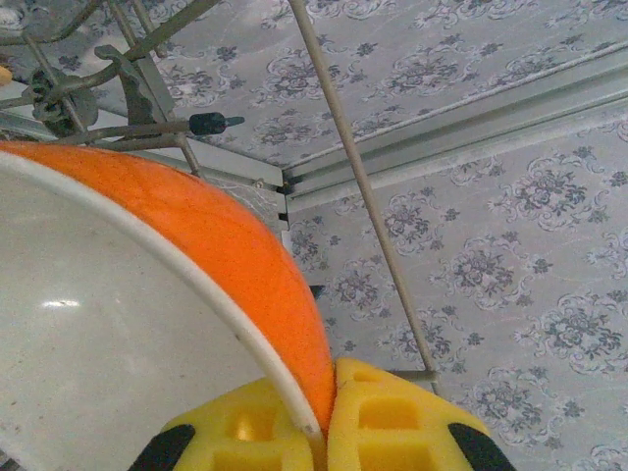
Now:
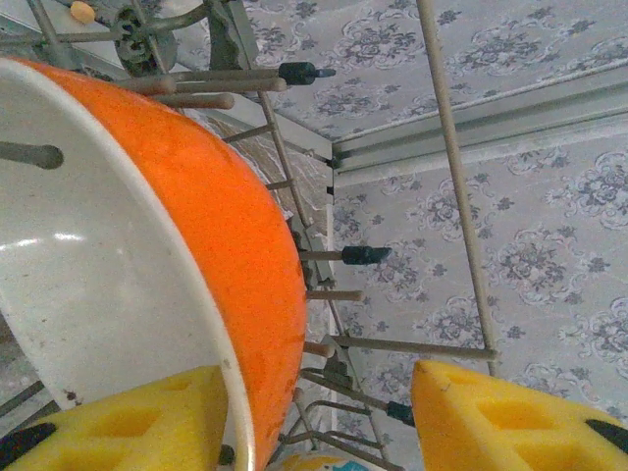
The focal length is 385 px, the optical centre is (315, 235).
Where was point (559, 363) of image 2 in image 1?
[518, 364]
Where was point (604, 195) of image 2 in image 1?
[540, 199]
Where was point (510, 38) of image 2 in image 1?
[429, 63]
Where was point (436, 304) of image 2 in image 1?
[398, 318]
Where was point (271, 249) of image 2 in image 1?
moved
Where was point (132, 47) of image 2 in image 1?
[47, 109]
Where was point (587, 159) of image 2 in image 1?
[520, 166]
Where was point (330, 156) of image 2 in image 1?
[281, 183]
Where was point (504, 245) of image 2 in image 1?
[455, 255]
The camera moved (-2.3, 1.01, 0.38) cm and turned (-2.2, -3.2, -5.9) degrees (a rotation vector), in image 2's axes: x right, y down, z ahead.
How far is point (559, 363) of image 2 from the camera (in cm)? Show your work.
In image 1: (518, 364)
Lens distortion: small
Corrected for the turn = (518, 364) rotated by (2.2, 3.2, 5.9) degrees = (529, 373)
Parallax in x = 529 - 559 = -30 px
Pixels from centre = 529 - 315 = 214 px
Depth = (focal length * move right - pixels from centre * move ahead) / parallax = (385 * (-2.3) - 214 * 0.38) / (-30) = (-885.5 - 81.32) / (-30) = -966.82 / (-30) = 32.2 cm
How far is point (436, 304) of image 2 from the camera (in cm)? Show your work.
In image 1: (398, 318)
Lens distortion: small
Corrected for the turn = (398, 318) rotated by (2.2, 3.2, 5.9) degrees = (412, 313)
Parallax in x = 412 - 436 = -24 px
Pixels from centre = 412 - 315 = 97 px
Depth = (focal length * move right - pixels from centre * move ahead) / parallax = (385 * (-2.3) - 97 * 0.38) / (-24) = (-885.5 - 36.86) / (-24) = -922.36 / (-24) = 38.4 cm
